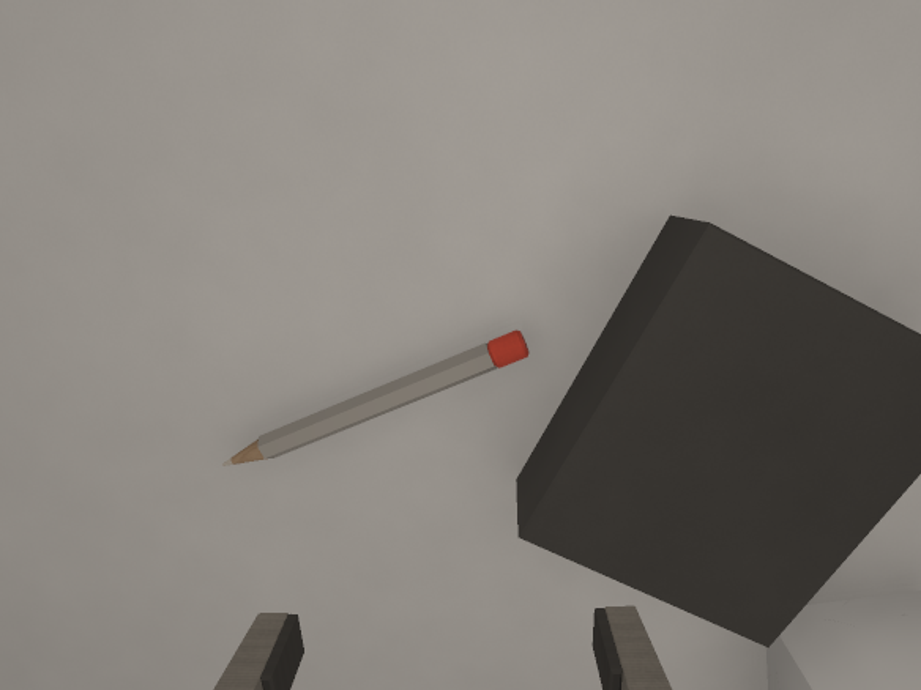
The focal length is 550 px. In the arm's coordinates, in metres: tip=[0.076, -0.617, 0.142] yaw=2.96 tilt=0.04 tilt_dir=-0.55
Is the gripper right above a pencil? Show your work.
Pencil: pixel (387, 397)
Where the gripper would land: (471, 444)
Gap right in the picture ≈ -0.027 m
Gap up in the picture ≈ 0.022 m
Picture right, in the arm's axes = (cos(yaw), sin(yaw)) = (cos(2.96), sin(2.96)) = (-0.984, 0.181)
Picture up, in the arm's axes = (-sin(yaw), cos(yaw)) = (-0.181, -0.984)
Move = gap right × picture right + gap up × picture up = -0.027 × (-0.984, 0.181) + 0.022 × (-0.181, -0.984) = (0.023, -0.027) m
Goal = tip + move = (0.076, -0.617) + (0.023, -0.027) = (0.099, -0.644) m
Distance to move = √(0.023² + (-0.027)²) = 0.035 m
Lined up (within 0.02 m)? 0.035 ≥ 0.02, so no
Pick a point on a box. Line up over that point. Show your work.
Box: pixel (738, 432)
Where the gripper would land: (471, 444)
Gap right in the picture ≈ 0.078 m
Gap up in the picture ≈ 0.022 m
Picture right, in the arm's axes = (cos(yaw), sin(yaw)) = (cos(2.96), sin(2.96)) = (-0.984, 0.181)
Picture up, in the arm's axes = (-sin(yaw), cos(yaw)) = (-0.181, -0.984)
Move = gap right × picture right + gap up × picture up = 0.078 × (-0.984, 0.181) + 0.022 × (-0.181, -0.984) = (-0.081, -0.008) m
Goal = tip + move = (0.076, -0.617) + (-0.081, -0.008) = (-0.005, -0.625) m
Distance to move = √((-0.081)² + (-0.008)²) = 0.081 m
Lined up to begin with (within 0.02 m)? 0.081 ≥ 0.02, so no
